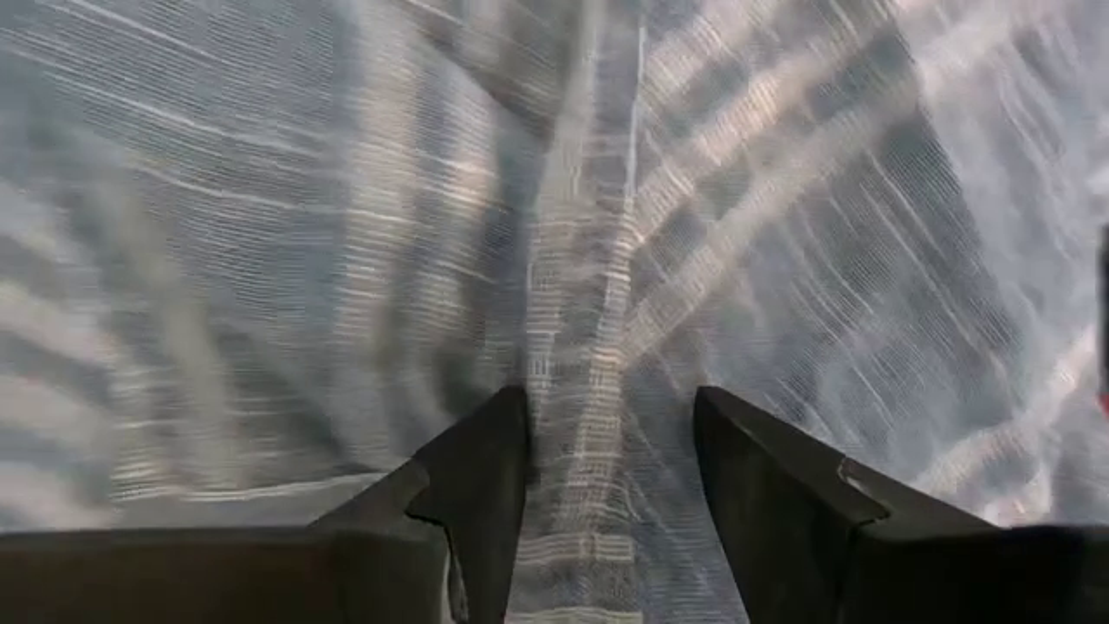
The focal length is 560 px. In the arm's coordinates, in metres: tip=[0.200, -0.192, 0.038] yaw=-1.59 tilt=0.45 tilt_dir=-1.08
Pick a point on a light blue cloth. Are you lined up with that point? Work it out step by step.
Light blue cloth: at (371, 207)
Going straight down, the gripper lands at: (611, 415)
Error right in the picture ~ -0.043 m
Error up in the picture ~ 0.040 m
Picture right, in the arm's axes = (cos(yaw), sin(yaw)) = (cos(-1.59), sin(-1.59)) = (-0.019, -1.000)
Picture up, in the arm's axes = (-sin(yaw), cos(yaw)) = (1.000, -0.019)
Move = error right * picture right + error up * picture up = -0.043 * (-0.019, -1.000) + 0.040 * (1.000, -0.019) = (0.041, 0.042) m
Goal = tip + move = (0.200, -0.192) + (0.041, 0.042) = (0.241, -0.150) m
Distance to move = sqrt(0.041**2 + 0.042**2) = 0.059 m
Lined up (within 0.02 m)? 0.059 >= 0.02, so no
